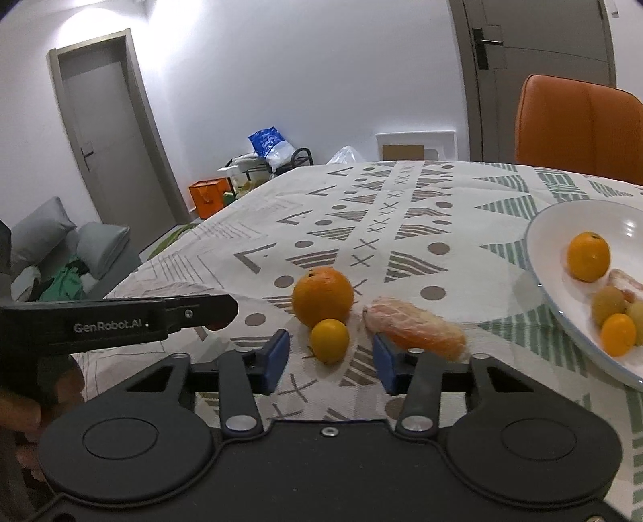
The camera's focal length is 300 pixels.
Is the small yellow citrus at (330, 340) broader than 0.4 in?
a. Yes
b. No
a.
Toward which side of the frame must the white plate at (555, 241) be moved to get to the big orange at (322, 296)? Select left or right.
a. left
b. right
a.
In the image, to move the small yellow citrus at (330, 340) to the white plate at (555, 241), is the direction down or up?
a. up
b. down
a.
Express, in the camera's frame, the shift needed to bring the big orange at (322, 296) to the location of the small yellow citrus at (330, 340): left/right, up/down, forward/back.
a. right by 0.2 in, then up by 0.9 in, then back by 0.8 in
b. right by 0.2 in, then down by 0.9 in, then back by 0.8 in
b.
